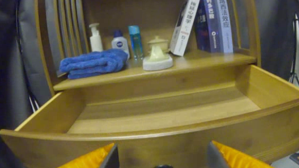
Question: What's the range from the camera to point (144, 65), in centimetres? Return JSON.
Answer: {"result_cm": 42.6}

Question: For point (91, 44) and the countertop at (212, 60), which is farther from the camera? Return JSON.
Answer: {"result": "point (91, 44)"}

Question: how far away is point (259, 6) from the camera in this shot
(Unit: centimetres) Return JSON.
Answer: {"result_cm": 71.1}

